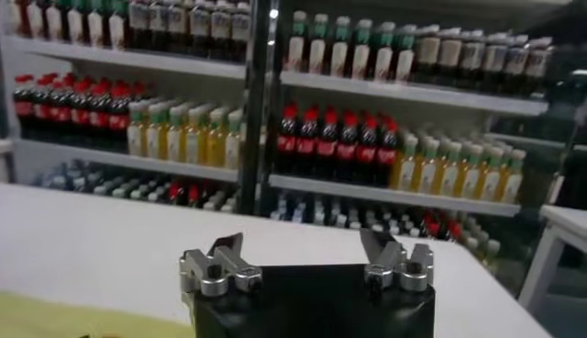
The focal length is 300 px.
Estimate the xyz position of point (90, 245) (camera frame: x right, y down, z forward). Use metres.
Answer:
(-0.310, 0.107, 0.452)

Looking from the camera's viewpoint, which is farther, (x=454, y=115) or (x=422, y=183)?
(x=454, y=115)

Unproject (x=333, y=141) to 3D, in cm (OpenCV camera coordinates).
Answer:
(13.2, -11.4, 107.3)

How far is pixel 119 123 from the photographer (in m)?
1.10

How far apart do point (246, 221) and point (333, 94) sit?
89.1 centimetres

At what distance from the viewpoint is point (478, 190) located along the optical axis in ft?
3.57

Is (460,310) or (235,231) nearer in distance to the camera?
(460,310)

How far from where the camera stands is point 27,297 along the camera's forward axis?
0.35m

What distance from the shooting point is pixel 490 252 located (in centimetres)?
112.7

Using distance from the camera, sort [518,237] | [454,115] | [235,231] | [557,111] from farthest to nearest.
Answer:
1. [454,115]
2. [518,237]
3. [557,111]
4. [235,231]

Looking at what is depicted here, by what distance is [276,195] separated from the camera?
1243 millimetres

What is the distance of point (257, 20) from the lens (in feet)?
2.86

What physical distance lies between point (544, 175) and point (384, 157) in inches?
20.73

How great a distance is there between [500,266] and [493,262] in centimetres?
3.2

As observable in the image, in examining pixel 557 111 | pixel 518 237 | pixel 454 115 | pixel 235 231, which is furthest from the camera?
pixel 454 115

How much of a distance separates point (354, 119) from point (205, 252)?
754mm

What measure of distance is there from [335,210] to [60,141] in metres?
1.08

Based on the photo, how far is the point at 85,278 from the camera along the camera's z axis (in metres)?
0.39

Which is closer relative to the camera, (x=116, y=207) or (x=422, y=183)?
(x=116, y=207)

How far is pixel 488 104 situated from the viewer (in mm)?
999

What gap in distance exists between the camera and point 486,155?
106.0 cm

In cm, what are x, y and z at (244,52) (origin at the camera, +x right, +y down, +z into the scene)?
(-17.5, -41.1, 102.6)

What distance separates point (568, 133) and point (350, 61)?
723 mm
